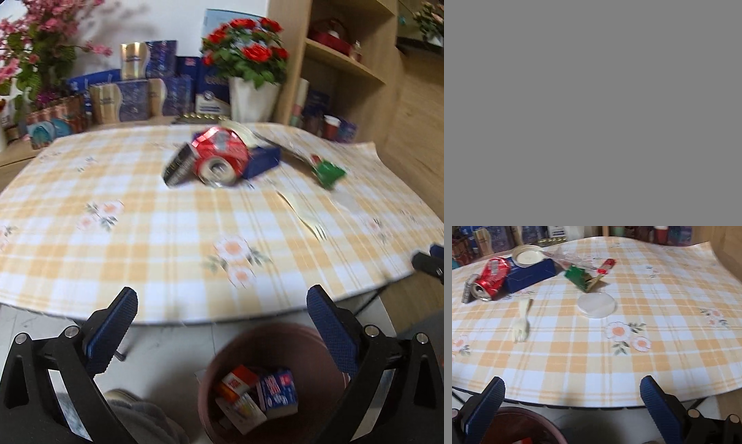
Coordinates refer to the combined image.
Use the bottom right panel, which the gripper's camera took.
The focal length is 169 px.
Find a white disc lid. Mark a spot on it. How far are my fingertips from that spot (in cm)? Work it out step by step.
Where the fingertips would meet: pixel (574, 378), depth ≈ 12.9 cm
White disc lid: pixel (596, 305), depth ≈ 27.0 cm
Forward = object depth − fingertip depth = 27.0 − 12.9 = 14.1 cm
Right of the fingertips ≈ 3.7 cm
Down from the fingertips ≈ -7.9 cm
Straight-line distance = √(forward² + right² + down²) = √(14.1² + 3.7² + (-7.9)²) = 16.6 cm
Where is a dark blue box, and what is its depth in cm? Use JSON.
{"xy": [532, 274], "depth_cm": 35.1}
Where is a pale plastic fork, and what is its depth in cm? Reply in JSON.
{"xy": [522, 323], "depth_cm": 26.8}
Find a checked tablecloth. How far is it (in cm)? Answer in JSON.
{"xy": [668, 372], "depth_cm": 17.5}
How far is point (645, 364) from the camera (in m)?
0.189
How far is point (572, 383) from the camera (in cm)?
18.3
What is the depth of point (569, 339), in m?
0.233
